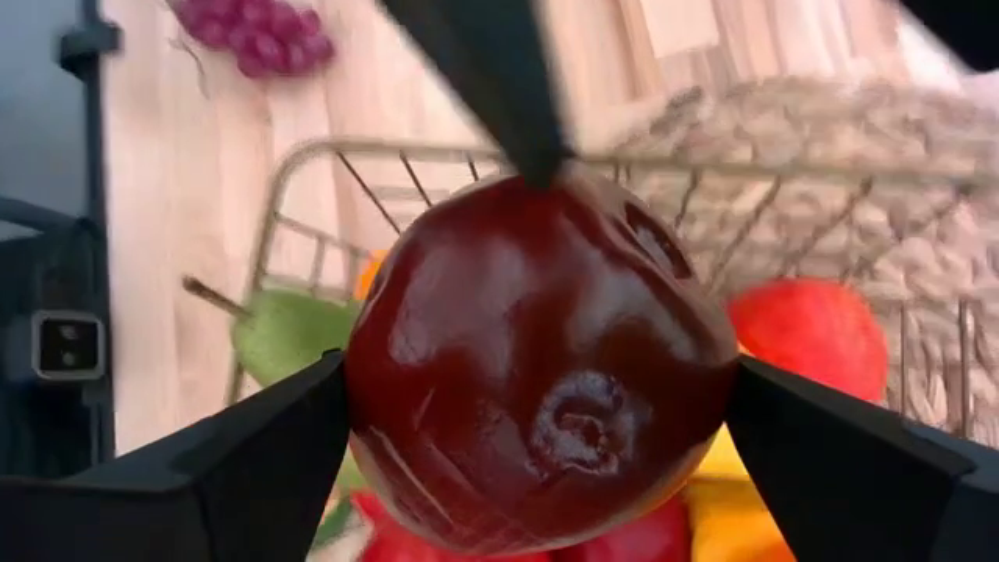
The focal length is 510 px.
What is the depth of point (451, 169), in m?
0.343
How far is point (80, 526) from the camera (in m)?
0.043
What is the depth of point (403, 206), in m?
0.346
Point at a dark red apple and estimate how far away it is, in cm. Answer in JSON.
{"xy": [537, 367], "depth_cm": 7.8}
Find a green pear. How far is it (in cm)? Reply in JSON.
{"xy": [289, 337], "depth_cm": 16.6}
